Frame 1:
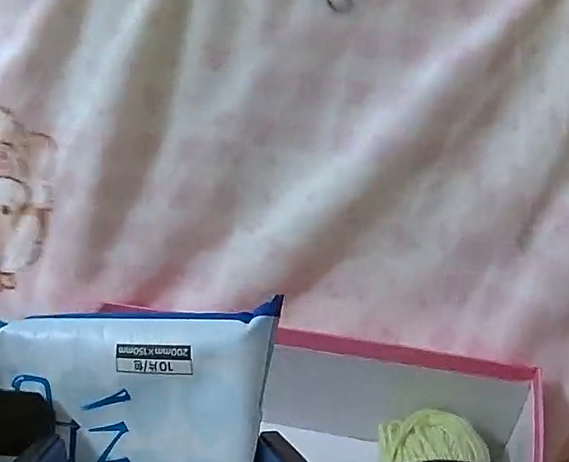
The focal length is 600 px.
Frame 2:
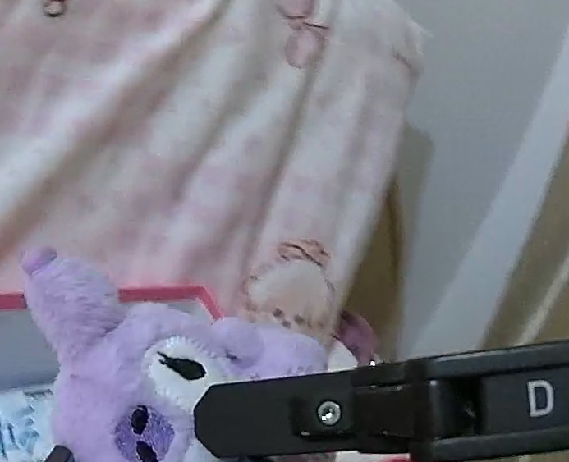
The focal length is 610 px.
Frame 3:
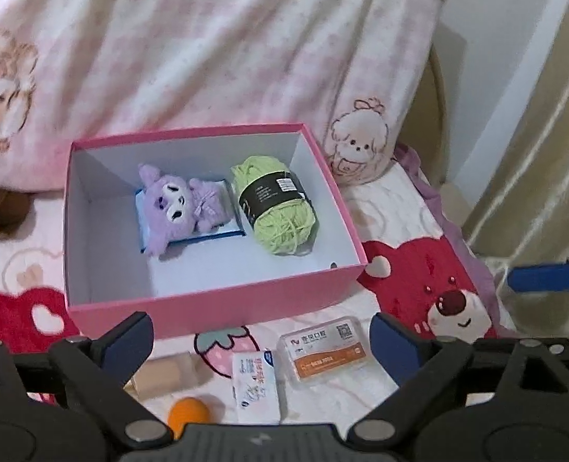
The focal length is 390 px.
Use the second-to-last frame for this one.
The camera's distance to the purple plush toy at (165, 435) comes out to 14 cm.
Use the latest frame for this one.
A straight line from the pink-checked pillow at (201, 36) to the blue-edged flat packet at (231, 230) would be 24 cm long.
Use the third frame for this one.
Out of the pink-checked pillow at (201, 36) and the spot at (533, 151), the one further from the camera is the spot at (533, 151).
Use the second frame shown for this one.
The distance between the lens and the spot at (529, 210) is 98 cm.
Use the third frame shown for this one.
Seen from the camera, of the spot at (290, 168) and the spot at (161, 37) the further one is the spot at (290, 168).
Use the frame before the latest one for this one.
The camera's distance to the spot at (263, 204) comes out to 50 cm.
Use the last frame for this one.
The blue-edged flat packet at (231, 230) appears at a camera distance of 48 cm.
